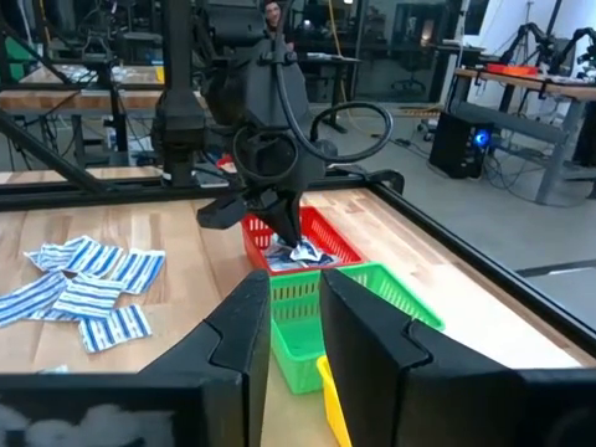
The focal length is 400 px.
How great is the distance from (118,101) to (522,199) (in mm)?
3026

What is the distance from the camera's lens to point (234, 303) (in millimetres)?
81

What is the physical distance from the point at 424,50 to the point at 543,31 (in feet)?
4.658

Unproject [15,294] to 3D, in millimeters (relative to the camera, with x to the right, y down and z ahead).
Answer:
(-312, 79, 420)

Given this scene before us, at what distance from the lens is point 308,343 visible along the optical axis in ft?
1.343

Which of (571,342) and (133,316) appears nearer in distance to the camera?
(133,316)

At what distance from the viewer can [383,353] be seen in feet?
0.220

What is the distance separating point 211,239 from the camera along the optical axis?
58.1cm

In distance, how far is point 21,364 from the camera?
0.344 meters

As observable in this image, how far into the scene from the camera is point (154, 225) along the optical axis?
0.600 metres

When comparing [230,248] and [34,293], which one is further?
[230,248]

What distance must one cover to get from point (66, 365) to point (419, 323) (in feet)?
1.231

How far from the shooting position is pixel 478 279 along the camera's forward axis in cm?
55.0

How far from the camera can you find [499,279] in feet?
1.780

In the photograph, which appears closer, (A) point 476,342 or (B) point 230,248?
(A) point 476,342

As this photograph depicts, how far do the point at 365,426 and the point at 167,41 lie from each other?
24.03 inches

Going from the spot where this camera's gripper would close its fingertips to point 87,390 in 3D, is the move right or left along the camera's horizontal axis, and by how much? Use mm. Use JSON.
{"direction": "left", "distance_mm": 20}

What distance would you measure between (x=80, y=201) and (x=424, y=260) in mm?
543

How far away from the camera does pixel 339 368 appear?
0.294 ft

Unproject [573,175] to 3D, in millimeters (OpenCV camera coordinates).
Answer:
(2086, -365, 3218)

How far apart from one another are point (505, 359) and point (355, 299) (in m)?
0.406

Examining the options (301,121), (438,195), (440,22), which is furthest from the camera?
(440,22)

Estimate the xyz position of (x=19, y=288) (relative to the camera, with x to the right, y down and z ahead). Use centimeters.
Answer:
(-31.5, 7.4, 43.1)

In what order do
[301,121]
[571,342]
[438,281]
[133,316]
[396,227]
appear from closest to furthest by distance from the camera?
[301,121] < [133,316] < [571,342] < [438,281] < [396,227]

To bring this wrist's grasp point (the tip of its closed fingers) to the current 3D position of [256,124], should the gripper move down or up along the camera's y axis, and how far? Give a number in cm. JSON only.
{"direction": "up", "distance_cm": 10.8}

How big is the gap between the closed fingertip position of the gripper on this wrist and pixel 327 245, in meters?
0.426

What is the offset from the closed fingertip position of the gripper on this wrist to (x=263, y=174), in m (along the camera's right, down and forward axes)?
(-0.037, -0.068, 0.305)
